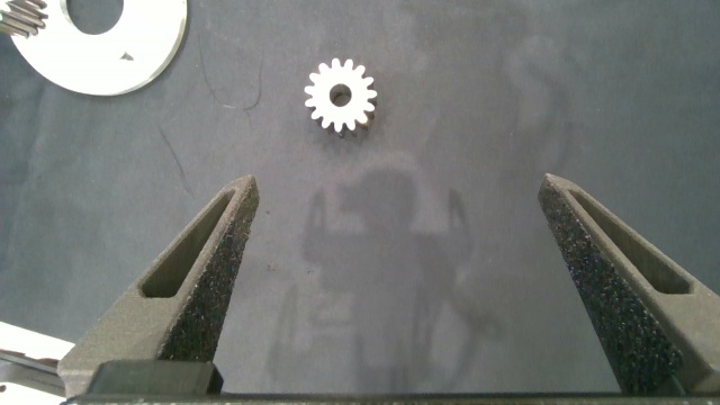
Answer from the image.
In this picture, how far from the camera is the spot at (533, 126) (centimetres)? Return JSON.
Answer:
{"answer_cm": 27.7}
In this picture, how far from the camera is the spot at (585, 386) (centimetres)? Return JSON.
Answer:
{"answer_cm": 29.3}
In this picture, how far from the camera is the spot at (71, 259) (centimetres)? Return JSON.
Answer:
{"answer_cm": 30.2}
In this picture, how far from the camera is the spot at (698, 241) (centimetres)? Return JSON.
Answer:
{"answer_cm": 28.0}
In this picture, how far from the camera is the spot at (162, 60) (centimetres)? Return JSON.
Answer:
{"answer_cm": 27.7}
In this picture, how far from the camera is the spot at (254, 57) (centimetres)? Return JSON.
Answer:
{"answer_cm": 28.1}
